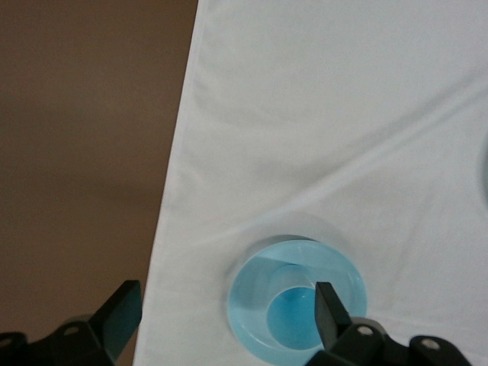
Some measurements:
Projected onto the approach axis, the distance from the fingertips to the blue plate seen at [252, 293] comes to 22.6 cm.
From the hand's current position, the blue plate is to the right.
